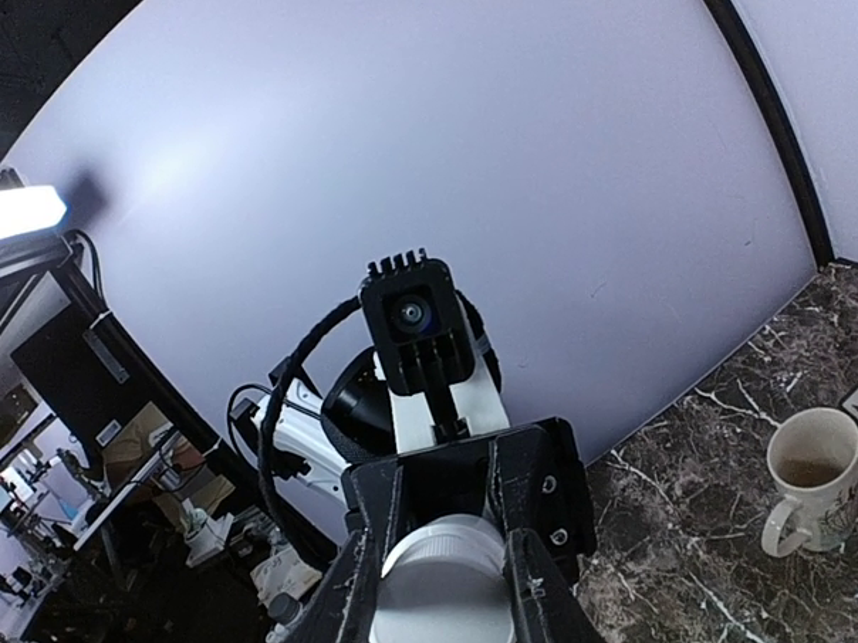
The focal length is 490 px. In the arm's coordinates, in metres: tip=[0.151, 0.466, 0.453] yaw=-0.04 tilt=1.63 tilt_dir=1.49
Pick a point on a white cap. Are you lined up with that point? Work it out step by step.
White cap: at (443, 591)
Going straight down, the gripper lands at: (443, 551)
Offset right in the picture ≈ 0.005 m
Offset up in the picture ≈ -0.015 m
Picture right, in the arm's axes = (cos(yaw), sin(yaw)) = (cos(-0.04), sin(-0.04)) = (0.999, -0.040)
Picture up, in the arm's axes = (-sin(yaw), cos(yaw)) = (0.040, 0.999)
Move = offset right * picture right + offset up * picture up = 0.005 * (0.999, -0.040) + (-0.015) * (0.040, 0.999) = (0.004, -0.015) m
Target = tip + move = (0.151, 0.466) + (0.004, -0.015) = (0.155, 0.451) m
Distance to move = sqrt(0.004^2 + (-0.015)^2) = 0.016 m
Lined up (within 0.02 m)? 0.016 < 0.02, so yes
